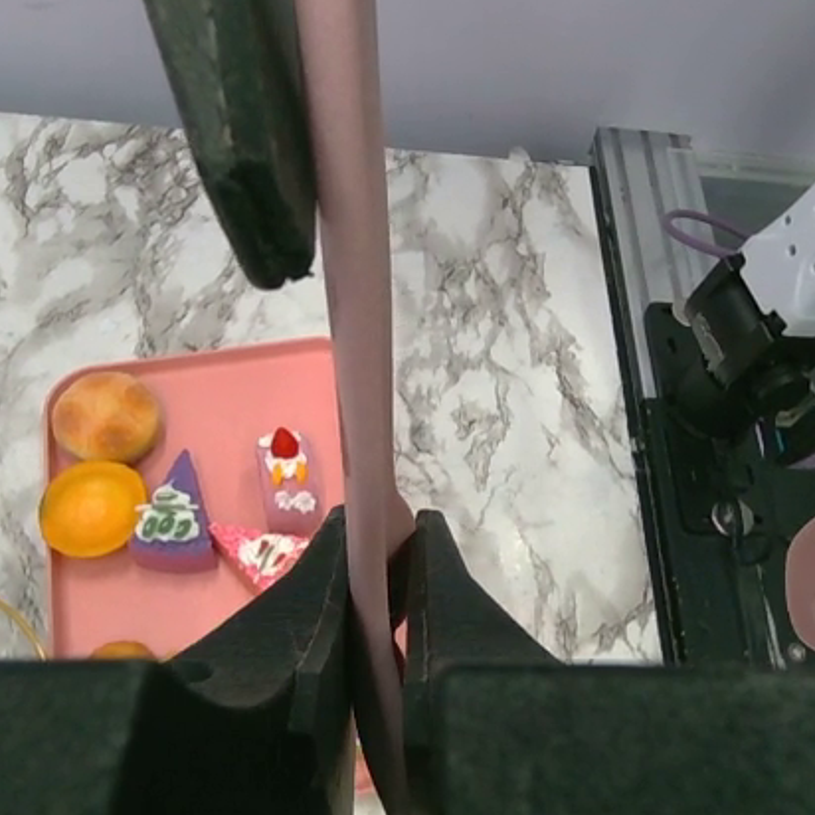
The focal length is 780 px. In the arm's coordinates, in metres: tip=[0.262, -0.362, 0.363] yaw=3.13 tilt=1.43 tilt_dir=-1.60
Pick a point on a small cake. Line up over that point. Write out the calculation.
Small cake: at (105, 420)
Where the gripper would land: (357, 783)
Gap right in the image ≈ -0.167 m
Gap up in the image ≈ 0.201 m
Image right, in the arm's axes = (cos(yaw), sin(yaw)) = (cos(3.13), sin(3.13)) = (-1.000, 0.012)
Image up, in the arm's axes = (-sin(yaw), cos(yaw)) = (-0.012, -1.000)
Move = gap right × image right + gap up × image up = -0.167 × (-1.000, 0.012) + 0.201 × (-0.012, -1.000) = (0.165, -0.203) m
Goal = tip + move = (0.262, -0.362) + (0.165, -0.203) = (0.427, -0.565) m
Distance to move = √(0.165² + (-0.203)²) = 0.262 m
Lined up before the move (within 0.02 m)? 0.262 ≥ 0.02, so no
